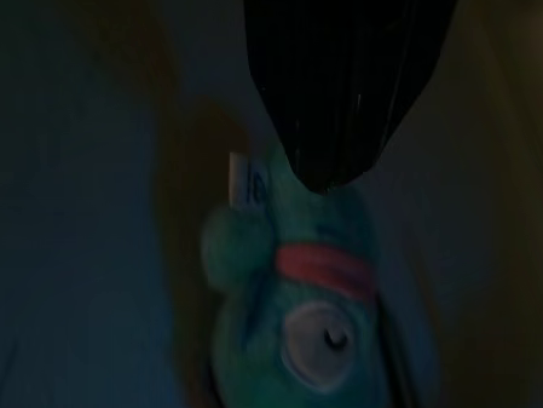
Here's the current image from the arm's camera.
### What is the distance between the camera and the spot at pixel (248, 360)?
14.8 cm.

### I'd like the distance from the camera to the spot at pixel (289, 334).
14.8 cm.

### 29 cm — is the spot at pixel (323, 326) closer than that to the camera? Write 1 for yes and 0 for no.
1

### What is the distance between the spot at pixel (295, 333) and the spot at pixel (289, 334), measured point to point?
0.2 cm.

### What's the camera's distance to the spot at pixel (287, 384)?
14.5 cm.

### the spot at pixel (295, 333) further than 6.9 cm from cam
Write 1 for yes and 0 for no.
1

